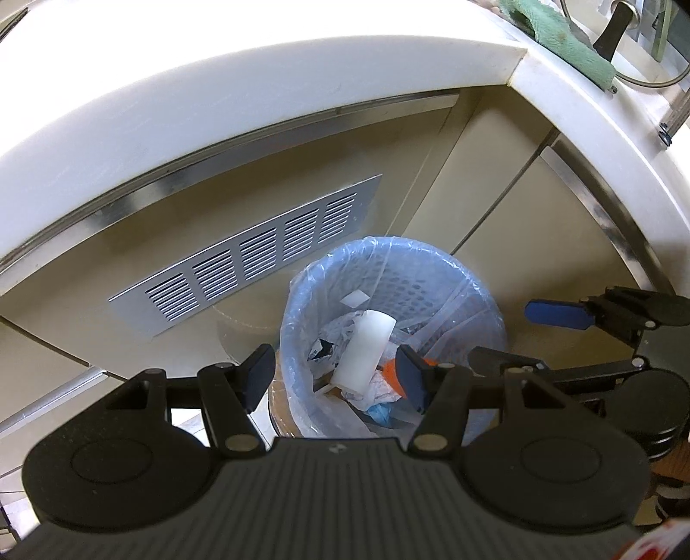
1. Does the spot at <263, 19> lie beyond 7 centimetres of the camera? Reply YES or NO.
YES
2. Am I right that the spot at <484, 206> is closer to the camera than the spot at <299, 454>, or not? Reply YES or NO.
NO
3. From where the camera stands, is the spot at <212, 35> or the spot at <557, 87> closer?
spot at <212, 35>
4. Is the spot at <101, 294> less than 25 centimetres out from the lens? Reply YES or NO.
YES
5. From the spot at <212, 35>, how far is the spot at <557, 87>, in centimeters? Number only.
21.7
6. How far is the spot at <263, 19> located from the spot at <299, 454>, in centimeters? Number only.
14.4
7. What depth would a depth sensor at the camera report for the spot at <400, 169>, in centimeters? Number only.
26.7
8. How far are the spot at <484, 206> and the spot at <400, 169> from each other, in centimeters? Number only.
10.4
